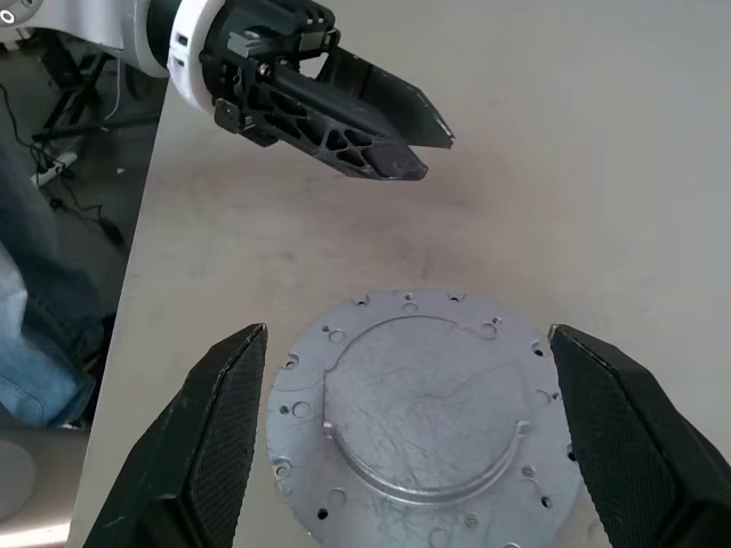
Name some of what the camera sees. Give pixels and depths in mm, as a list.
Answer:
- lid (417,418): 129 mm

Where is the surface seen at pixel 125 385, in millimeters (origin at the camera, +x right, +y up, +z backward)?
(-99, -47, -187)

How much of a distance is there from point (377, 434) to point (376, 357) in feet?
0.08

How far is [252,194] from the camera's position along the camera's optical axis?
279 mm

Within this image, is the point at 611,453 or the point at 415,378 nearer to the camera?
the point at 611,453

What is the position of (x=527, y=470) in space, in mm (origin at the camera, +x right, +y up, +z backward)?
(44, -53, -120)

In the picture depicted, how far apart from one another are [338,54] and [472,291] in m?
0.12

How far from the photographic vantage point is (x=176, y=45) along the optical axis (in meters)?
0.17

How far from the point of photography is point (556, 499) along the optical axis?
0.379 feet

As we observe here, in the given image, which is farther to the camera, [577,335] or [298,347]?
[298,347]

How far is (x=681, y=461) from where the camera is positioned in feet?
0.21

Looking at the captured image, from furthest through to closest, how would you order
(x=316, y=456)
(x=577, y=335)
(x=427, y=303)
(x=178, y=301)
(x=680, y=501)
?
(x=178, y=301) → (x=427, y=303) → (x=316, y=456) → (x=577, y=335) → (x=680, y=501)

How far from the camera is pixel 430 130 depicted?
206mm

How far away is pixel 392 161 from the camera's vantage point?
0.17 metres

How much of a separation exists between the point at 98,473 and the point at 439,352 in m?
0.13

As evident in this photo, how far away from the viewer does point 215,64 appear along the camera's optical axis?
0.17 metres

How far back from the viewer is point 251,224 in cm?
25.9

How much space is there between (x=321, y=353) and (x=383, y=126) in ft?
0.27
